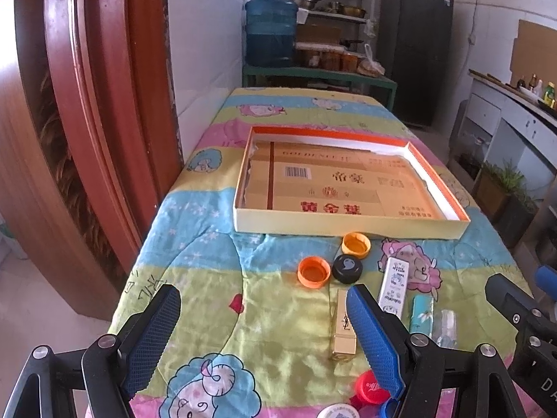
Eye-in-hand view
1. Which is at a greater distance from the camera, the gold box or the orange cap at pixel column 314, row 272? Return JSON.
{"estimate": "orange cap"}
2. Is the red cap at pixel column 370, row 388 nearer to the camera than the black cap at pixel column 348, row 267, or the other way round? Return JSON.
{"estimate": "red cap"}
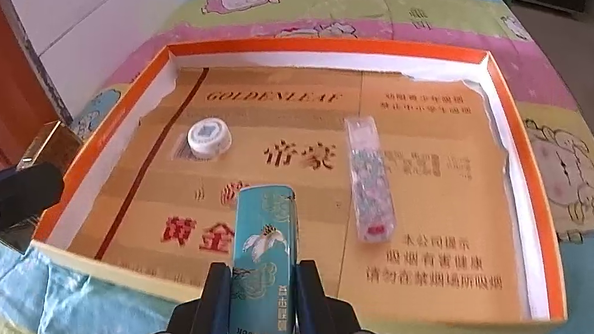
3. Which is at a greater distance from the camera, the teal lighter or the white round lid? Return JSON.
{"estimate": "white round lid"}
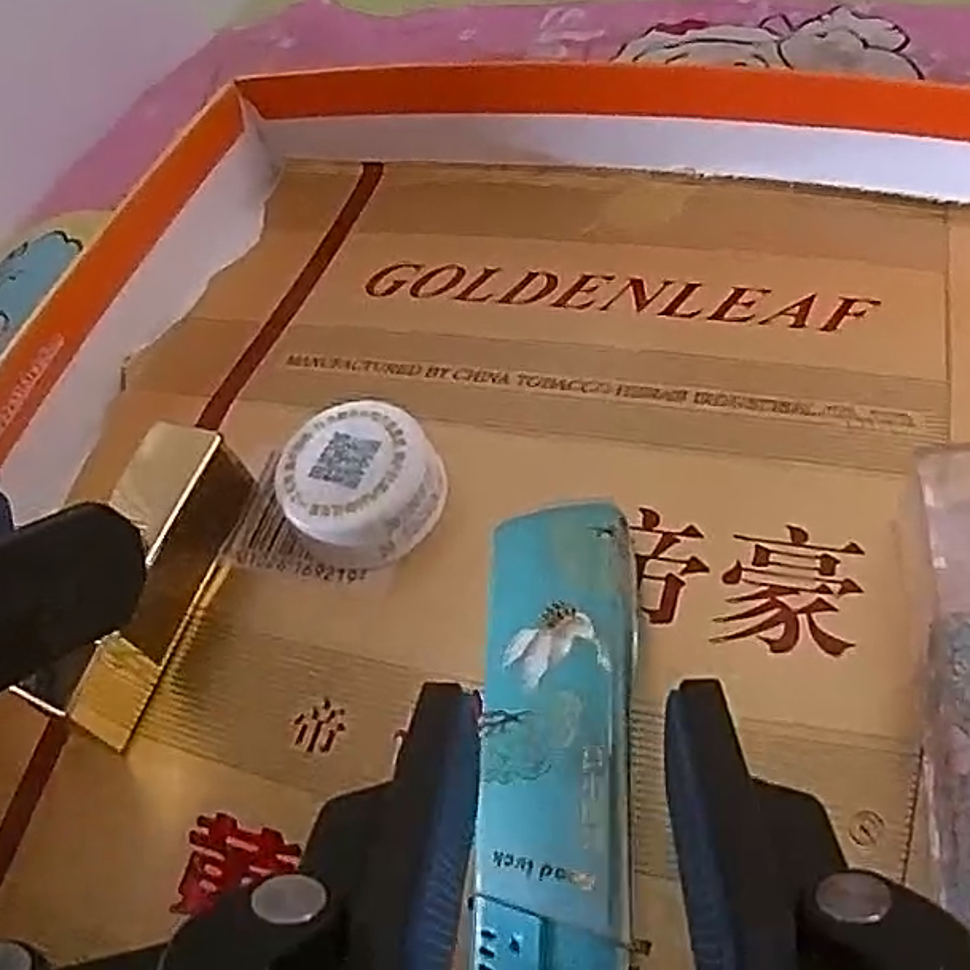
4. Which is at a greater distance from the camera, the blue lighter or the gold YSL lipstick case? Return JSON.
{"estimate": "gold YSL lipstick case"}
